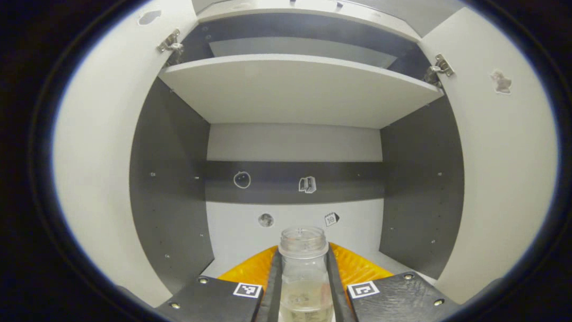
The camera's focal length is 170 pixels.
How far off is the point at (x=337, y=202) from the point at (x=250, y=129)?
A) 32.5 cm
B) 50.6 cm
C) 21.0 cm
A
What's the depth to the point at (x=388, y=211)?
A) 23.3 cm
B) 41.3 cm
B
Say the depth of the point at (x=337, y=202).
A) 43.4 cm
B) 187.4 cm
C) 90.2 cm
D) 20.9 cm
A
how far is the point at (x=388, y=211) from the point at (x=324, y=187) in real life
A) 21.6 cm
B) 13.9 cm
A
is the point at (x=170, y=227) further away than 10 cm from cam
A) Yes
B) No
A
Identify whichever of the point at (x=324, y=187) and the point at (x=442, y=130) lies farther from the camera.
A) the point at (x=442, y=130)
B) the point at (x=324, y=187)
B
